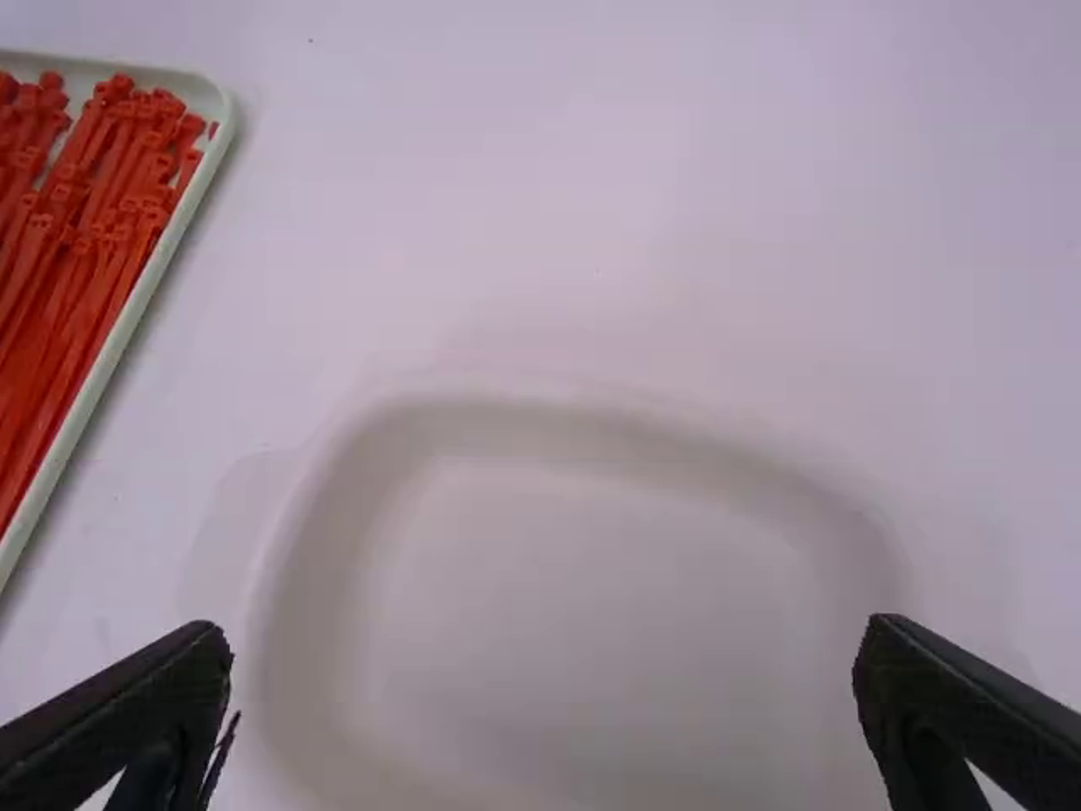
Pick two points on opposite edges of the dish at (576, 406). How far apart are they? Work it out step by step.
Physical size ≈ 18.5 cm
Edge pixels: (255, 600), (899, 600)
Size in the image = 899 − 255 = 644 px
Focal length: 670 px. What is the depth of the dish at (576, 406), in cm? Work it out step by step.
Depth = focal length × physical size / size in the image = 670 × 18.5 / 644 = 19.2 cm
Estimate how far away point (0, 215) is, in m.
0.300
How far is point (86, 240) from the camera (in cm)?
28.4
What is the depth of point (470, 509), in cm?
23.5
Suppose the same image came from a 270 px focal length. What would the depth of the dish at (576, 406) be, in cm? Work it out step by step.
Depth = focal length × physical size / size in the image = 270 × 18.5 / 644 = 7.8 cm
